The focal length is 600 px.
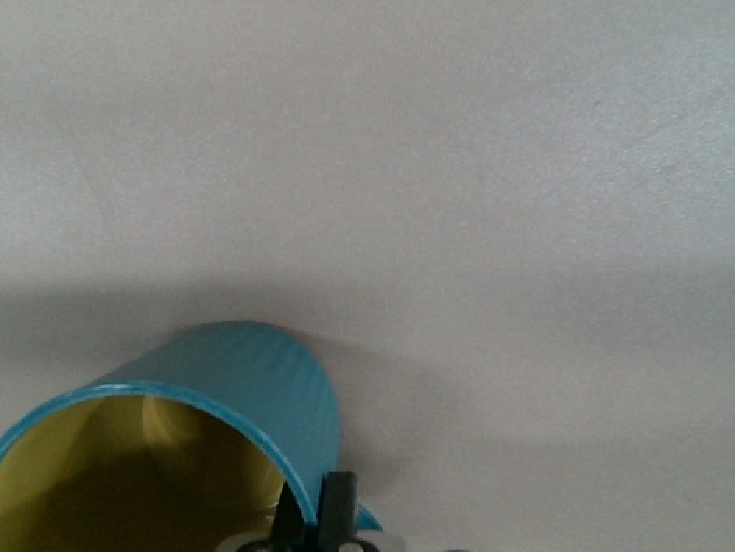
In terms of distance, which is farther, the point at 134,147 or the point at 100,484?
the point at 134,147

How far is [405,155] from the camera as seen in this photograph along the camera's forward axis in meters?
0.21

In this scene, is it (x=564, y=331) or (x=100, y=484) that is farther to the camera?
(x=564, y=331)

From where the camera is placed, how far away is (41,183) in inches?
8.84

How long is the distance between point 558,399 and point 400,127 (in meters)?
0.11

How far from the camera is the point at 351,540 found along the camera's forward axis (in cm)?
12.1

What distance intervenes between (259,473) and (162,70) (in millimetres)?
150

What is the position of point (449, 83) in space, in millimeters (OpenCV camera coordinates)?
(28, -66, 208)

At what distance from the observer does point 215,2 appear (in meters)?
0.21

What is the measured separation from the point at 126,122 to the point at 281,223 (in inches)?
2.68

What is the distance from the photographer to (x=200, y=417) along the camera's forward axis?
220 mm

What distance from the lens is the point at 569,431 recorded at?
21.9cm

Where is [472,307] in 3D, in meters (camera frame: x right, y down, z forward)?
(0.038, 0.011, 0.216)

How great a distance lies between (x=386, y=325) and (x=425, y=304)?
1.6cm

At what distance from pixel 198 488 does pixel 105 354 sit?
62 millimetres

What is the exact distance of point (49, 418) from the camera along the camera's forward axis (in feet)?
0.50

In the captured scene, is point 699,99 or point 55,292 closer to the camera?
point 699,99

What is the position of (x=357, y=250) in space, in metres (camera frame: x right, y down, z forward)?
(-0.004, -0.009, 0.216)

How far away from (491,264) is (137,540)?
149 millimetres

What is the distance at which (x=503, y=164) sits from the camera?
210 millimetres

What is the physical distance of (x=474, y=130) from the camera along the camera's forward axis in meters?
0.21
